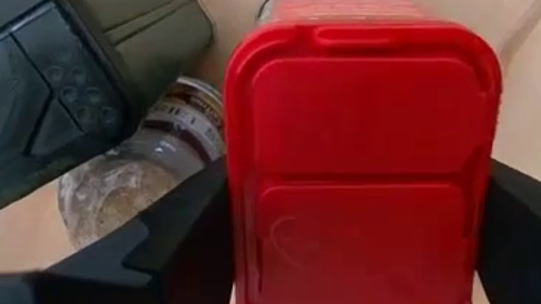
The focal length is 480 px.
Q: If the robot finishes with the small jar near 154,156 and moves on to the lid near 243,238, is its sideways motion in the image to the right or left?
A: right
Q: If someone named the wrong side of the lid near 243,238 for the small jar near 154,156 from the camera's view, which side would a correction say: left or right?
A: left
